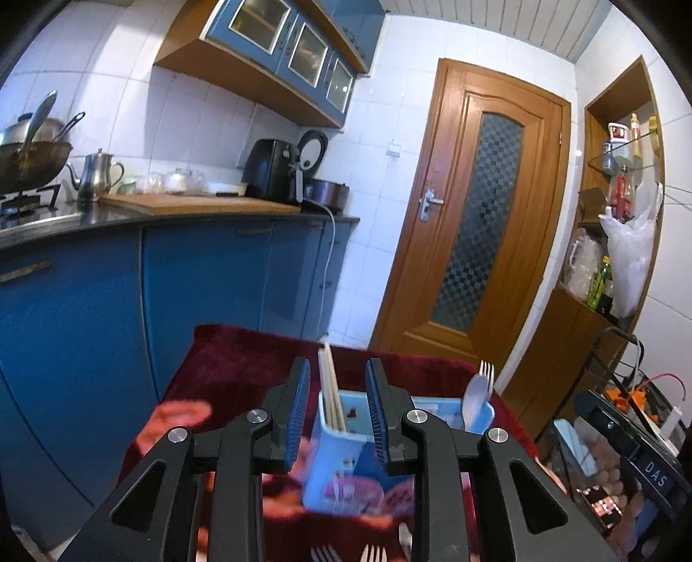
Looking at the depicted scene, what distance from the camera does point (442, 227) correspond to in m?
1.34

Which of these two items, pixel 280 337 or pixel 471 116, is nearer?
pixel 280 337

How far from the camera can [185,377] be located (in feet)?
1.06

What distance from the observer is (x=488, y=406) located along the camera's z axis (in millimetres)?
248

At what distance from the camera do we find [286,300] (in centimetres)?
110.2

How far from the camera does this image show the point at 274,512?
188 mm

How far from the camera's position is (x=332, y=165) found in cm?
148.6

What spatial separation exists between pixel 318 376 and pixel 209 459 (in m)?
0.36

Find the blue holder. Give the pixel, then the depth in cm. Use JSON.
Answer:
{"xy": [346, 458], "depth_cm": 18.2}

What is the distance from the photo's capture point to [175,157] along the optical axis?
0.82 metres

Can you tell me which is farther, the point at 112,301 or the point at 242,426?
the point at 112,301

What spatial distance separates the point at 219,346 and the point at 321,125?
4.854 ft

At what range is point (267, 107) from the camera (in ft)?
3.70

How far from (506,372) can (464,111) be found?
5.101ft

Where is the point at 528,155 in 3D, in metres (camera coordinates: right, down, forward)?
(1.038, -0.772, 1.046)

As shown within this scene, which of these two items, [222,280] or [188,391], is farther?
[222,280]

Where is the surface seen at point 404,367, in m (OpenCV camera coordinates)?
(0.124, 0.139, 0.498)

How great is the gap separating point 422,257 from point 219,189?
3.520 feet
